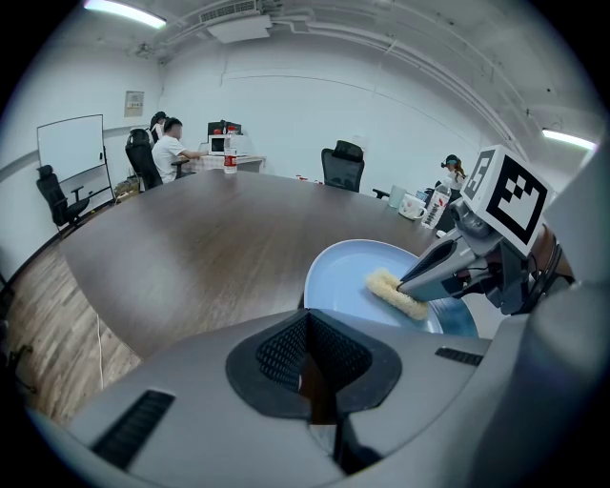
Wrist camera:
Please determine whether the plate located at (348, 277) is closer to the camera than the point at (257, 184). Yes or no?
Yes
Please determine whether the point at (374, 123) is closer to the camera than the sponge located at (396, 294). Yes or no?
No
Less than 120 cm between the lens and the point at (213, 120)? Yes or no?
No
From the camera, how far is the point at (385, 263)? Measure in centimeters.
23.7 cm
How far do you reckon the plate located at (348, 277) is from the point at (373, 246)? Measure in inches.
3.4 in
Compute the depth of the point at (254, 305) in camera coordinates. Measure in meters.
0.147 m
